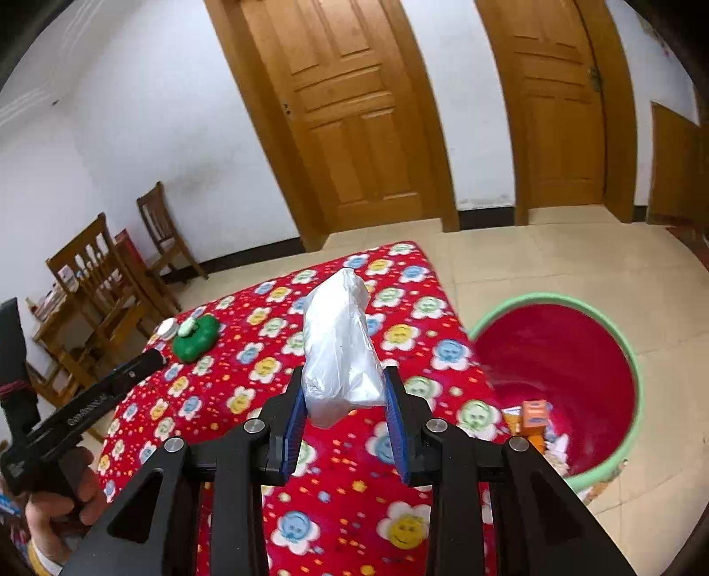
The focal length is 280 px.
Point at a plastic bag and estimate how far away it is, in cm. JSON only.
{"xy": [343, 376], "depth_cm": 10.7}
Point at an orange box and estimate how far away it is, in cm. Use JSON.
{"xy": [535, 417], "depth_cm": 33.6}
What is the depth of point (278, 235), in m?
1.761
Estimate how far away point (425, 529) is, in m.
0.137
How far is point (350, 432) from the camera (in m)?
0.220
